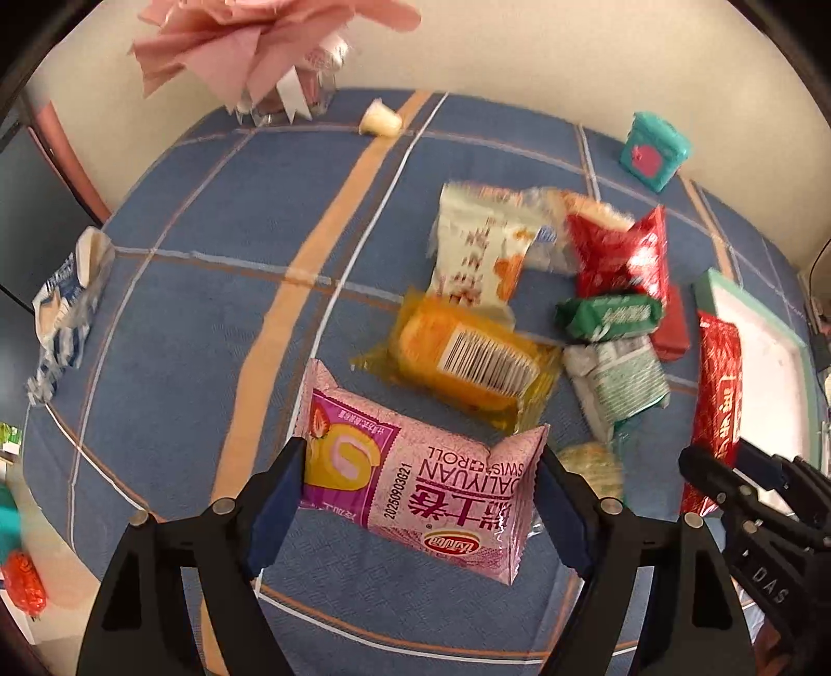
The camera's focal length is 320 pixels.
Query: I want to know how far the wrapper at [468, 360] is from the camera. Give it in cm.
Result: 15.3
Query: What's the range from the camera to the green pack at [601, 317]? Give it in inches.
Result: 6.6
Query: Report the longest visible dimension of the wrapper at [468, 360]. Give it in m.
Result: 0.091
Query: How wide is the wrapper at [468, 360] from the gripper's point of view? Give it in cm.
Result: 4.7
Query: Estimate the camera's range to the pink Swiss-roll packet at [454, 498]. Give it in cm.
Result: 9.0
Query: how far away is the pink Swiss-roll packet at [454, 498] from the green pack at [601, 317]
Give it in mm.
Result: 144
